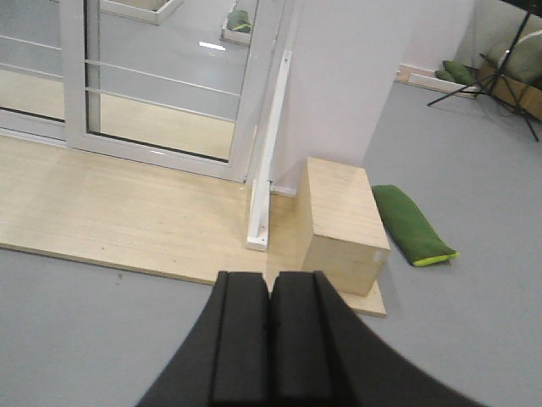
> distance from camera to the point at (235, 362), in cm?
9.5
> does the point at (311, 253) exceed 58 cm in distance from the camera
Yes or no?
yes
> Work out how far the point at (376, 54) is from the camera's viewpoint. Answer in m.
1.505
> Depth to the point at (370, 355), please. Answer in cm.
9.2
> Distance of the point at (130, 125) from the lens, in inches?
65.6
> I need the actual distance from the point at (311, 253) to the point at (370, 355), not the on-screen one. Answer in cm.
121.7
